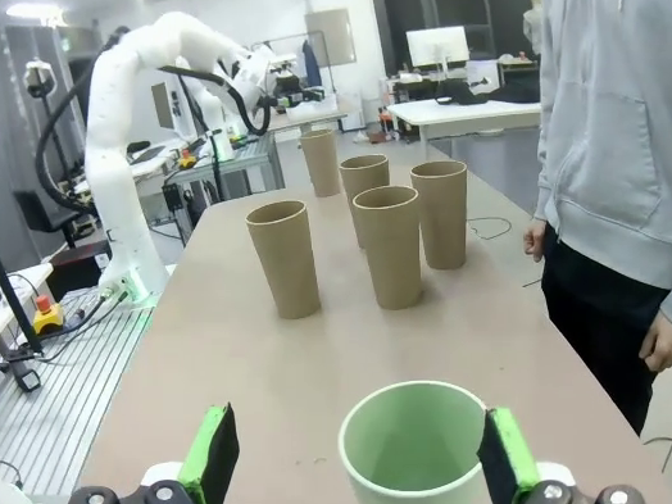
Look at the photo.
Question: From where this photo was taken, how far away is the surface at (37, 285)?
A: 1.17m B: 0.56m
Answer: A

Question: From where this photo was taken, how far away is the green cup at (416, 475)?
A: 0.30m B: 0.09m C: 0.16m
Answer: A

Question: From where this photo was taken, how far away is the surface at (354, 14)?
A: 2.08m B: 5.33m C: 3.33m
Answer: B

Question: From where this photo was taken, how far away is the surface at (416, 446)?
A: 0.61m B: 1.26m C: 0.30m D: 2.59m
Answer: C

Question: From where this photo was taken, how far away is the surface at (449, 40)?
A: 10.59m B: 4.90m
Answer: B

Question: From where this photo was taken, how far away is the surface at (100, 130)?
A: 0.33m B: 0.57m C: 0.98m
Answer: C

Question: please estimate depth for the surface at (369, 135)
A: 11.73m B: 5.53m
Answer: B

